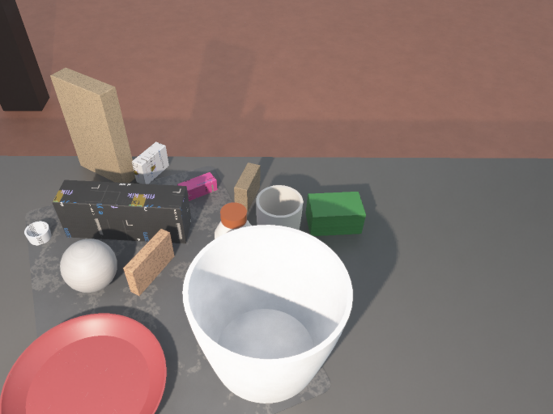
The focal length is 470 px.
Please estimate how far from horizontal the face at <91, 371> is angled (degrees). 0 degrees
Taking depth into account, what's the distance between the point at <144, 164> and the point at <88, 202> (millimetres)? 128 millimetres
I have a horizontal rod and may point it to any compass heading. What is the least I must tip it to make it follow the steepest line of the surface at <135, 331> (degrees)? 42 degrees
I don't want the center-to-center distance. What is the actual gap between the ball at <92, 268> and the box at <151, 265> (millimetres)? 18 millimetres
